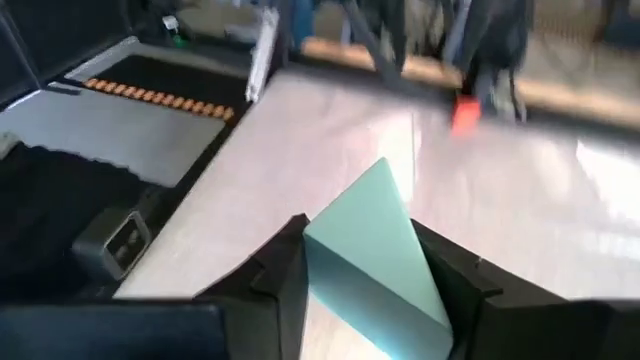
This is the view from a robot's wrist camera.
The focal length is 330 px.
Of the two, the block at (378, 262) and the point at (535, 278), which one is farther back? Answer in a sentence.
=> As for the block at (378, 262) and the point at (535, 278), the farther away is the point at (535, 278).
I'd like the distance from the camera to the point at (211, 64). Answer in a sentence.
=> The camera is separated from the point at (211, 64) by 60 centimetres.
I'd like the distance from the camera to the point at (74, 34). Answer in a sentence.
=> From the viewpoint of this photo, the point at (74, 34) is 54 centimetres away.
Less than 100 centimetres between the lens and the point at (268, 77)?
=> yes
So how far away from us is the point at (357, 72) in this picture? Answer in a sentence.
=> The point at (357, 72) has a depth from the camera of 61 centimetres.
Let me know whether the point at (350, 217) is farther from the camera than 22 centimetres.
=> no
